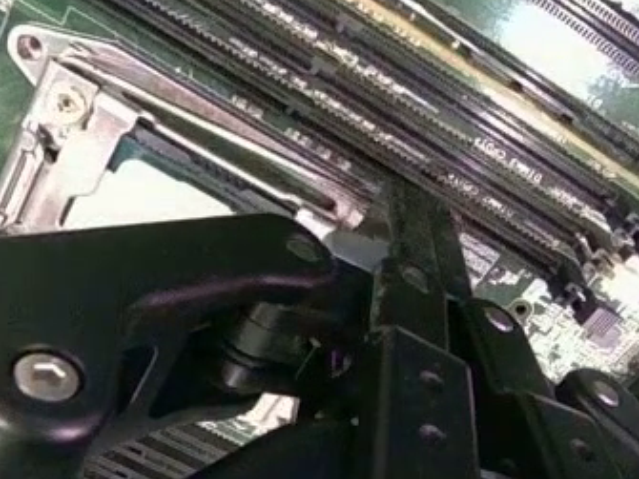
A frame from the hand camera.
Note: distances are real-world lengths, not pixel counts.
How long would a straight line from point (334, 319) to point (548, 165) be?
approximately 7.7 centimeters
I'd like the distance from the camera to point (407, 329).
approximately 10.5 centimeters
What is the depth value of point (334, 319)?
approximately 11.2 centimeters
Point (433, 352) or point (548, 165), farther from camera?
point (548, 165)
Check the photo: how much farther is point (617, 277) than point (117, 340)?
approximately 8.0 centimeters
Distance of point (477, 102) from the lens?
approximately 16.2 centimeters
